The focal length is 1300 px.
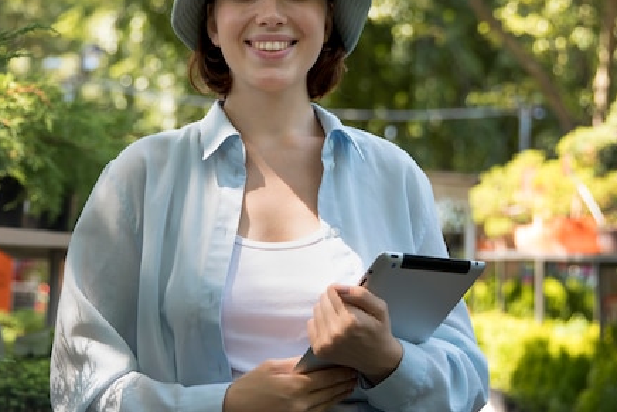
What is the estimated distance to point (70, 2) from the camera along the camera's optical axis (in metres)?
26.5

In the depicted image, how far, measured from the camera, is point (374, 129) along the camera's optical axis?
20.2m

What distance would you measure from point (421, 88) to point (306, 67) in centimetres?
1793

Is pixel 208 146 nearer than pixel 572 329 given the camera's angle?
Yes

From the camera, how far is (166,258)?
6.06 feet

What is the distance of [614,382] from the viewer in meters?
5.55

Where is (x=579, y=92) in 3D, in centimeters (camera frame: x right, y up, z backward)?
(313, 131, -1519)

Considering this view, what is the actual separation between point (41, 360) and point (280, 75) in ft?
7.38

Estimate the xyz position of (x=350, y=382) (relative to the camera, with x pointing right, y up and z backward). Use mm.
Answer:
(56, -239, -1772)

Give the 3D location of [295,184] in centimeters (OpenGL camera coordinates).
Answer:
(-2, 3, -195)

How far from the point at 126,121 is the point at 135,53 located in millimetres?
14550

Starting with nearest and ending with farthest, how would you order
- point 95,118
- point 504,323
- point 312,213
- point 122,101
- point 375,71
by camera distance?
point 312,213 < point 95,118 < point 504,323 < point 122,101 < point 375,71

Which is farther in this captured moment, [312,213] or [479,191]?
[479,191]

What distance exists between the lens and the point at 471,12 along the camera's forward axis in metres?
18.3

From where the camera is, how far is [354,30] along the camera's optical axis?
7.05 feet

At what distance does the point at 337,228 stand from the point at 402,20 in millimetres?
12632

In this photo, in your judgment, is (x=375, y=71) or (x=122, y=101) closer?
(x=122, y=101)

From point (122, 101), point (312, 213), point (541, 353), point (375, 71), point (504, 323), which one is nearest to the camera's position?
point (312, 213)

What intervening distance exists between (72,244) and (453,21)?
16501 millimetres

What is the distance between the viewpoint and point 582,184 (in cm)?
837

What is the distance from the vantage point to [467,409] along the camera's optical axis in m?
1.88

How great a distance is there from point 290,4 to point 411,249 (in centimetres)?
41

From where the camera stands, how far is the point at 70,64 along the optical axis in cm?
2593
